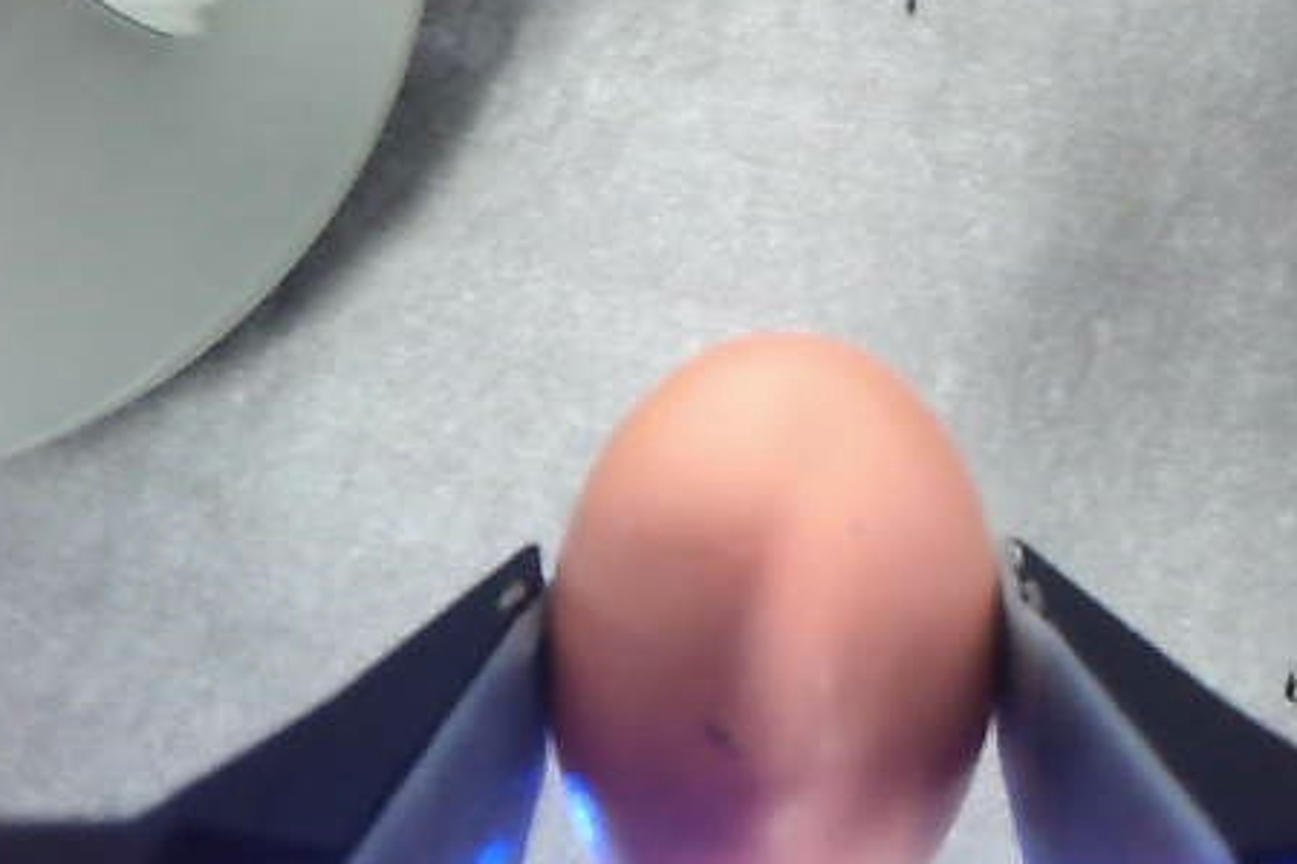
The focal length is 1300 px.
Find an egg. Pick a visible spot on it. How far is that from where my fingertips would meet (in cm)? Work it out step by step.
Where the fingertips would meet: at (773, 579), depth ~ 13.4 cm
Egg: at (772, 605), depth ~ 10.8 cm
Ahead = object depth - fingertip depth = 10.8 - 13.4 = -2.6 cm
Right of the fingertips ~ 0.0 cm
Down from the fingertips ~ -0.3 cm
Straight-line distance = sqrt(ahead**2 + right**2 + down**2) = sqrt((-2.6)**2 + 0.0**2 + (-0.3)**2) = 2.6 cm
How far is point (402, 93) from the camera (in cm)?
30.9
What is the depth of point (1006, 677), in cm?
12.8
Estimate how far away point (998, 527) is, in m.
0.278
